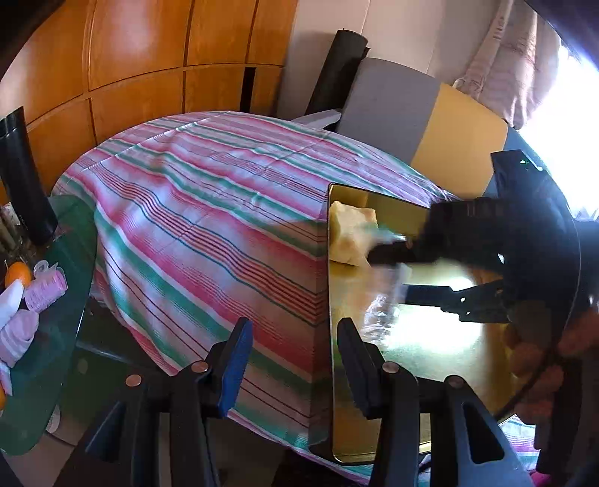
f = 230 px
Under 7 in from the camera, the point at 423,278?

no

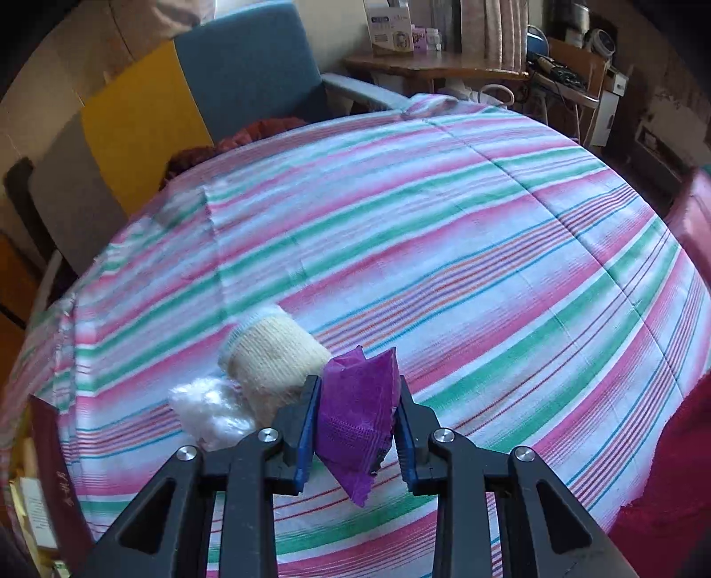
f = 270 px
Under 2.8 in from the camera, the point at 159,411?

no

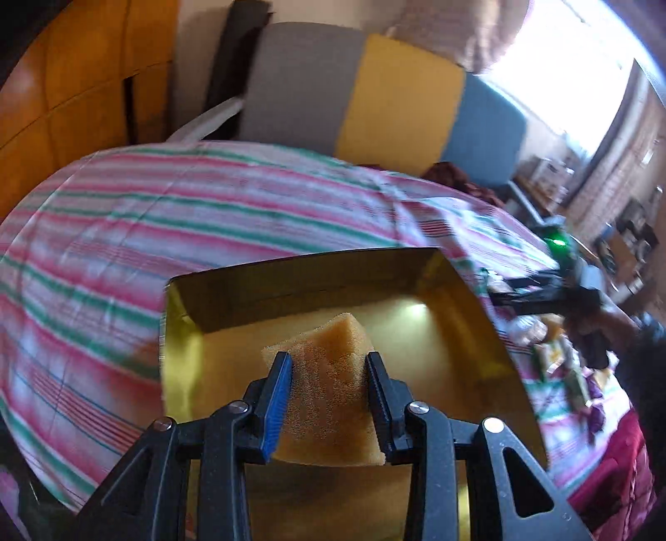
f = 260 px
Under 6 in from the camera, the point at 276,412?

yes

